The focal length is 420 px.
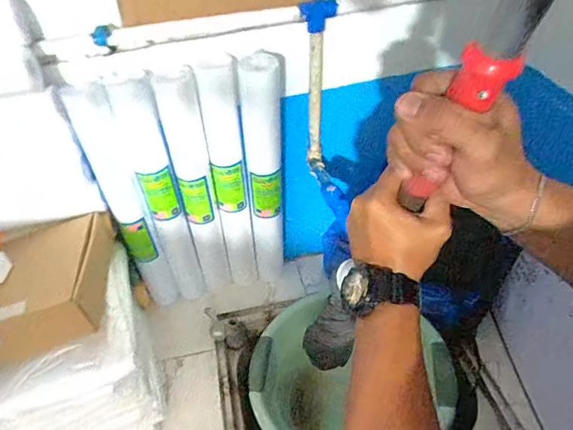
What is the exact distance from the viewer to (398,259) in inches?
15.75

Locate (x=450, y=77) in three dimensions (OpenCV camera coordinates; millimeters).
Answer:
(114, -96, 306)

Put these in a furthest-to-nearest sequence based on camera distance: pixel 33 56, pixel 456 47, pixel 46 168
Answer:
pixel 456 47 > pixel 46 168 > pixel 33 56

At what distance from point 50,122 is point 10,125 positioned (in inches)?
2.19

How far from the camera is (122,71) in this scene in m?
0.604

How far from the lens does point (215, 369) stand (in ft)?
2.641

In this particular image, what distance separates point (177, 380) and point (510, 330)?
61.8cm

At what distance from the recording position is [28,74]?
53.7cm

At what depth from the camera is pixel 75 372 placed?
0.585m

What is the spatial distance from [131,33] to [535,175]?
54.5cm

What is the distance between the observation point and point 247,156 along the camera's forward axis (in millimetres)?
716

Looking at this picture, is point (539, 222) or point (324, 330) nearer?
point (539, 222)

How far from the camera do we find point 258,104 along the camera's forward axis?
25.34 inches

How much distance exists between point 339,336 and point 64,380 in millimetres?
409

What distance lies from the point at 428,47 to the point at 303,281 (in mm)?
534

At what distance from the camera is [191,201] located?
2.450 ft

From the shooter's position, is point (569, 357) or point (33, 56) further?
point (569, 357)

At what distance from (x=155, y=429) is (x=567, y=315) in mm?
681

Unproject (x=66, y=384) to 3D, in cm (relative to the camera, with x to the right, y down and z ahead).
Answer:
(-31.4, 24.2, 58.1)

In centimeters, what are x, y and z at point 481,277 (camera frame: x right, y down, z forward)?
(35.1, 11.4, 80.3)

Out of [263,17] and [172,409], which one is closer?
[263,17]

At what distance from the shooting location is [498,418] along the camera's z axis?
74.1cm

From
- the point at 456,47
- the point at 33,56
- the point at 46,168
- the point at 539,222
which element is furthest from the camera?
the point at 456,47
